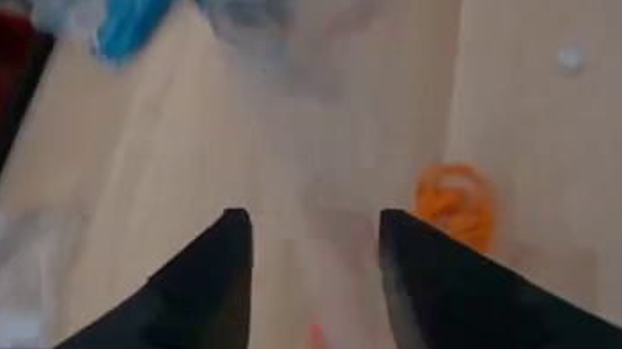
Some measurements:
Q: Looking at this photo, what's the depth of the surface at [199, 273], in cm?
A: Looks like 7.9 centimeters.
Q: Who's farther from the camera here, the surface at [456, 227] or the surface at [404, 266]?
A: The surface at [456, 227] is further away.
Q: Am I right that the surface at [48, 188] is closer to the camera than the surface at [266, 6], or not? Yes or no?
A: No.
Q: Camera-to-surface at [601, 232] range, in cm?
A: 31.4 centimeters or so.
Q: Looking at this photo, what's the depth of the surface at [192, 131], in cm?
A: Estimated at 48.4 centimeters.
